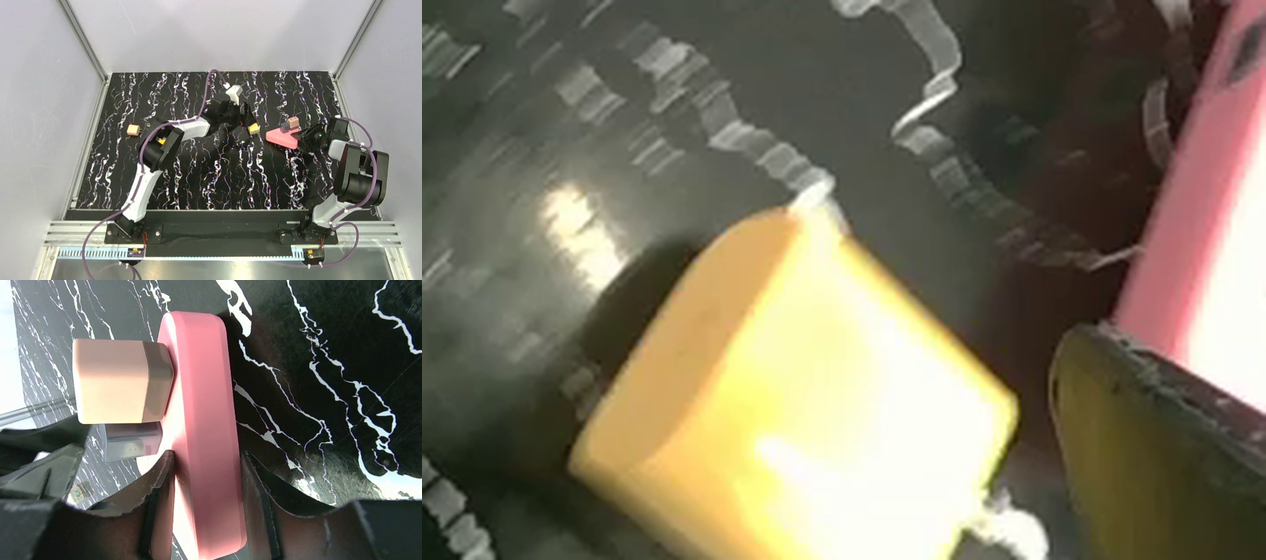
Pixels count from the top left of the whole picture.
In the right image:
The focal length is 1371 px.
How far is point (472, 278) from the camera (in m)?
0.180
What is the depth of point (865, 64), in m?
0.219
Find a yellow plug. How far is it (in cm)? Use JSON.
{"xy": [787, 421], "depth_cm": 16.5}
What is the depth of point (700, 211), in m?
0.200
